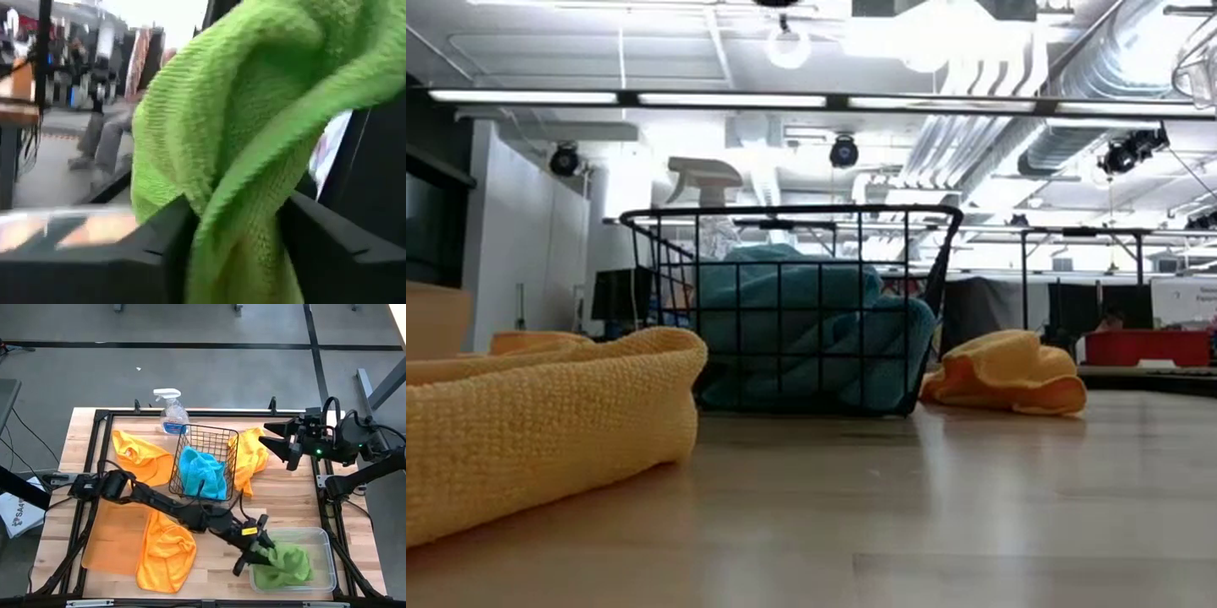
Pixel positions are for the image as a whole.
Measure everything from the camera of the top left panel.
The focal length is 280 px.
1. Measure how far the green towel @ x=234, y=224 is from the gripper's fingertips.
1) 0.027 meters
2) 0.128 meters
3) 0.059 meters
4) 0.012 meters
1)
